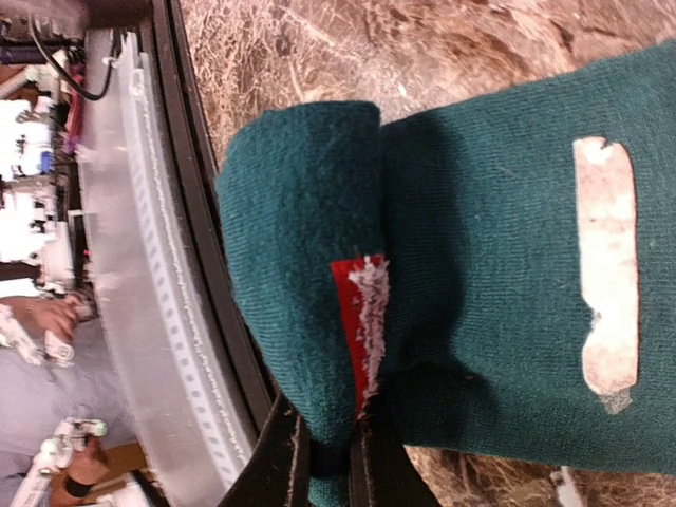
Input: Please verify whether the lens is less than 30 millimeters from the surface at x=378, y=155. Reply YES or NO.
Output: NO
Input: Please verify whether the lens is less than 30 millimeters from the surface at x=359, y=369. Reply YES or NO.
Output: NO
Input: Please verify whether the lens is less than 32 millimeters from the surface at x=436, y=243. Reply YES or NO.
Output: NO
